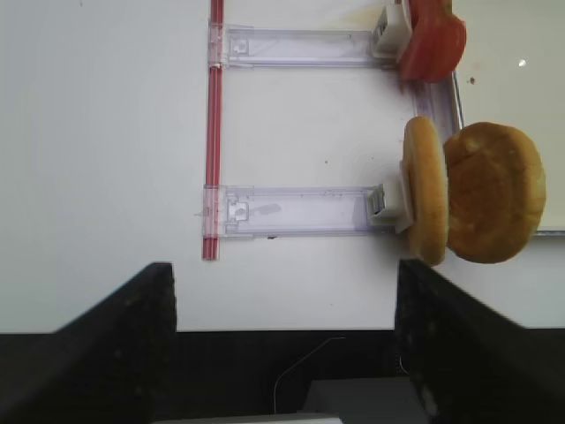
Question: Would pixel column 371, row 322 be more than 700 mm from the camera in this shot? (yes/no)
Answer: No.

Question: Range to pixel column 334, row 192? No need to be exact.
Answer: 33 cm.

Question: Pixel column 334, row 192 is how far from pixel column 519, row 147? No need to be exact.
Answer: 13 cm.

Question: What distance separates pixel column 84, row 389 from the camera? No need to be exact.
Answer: 7 cm.

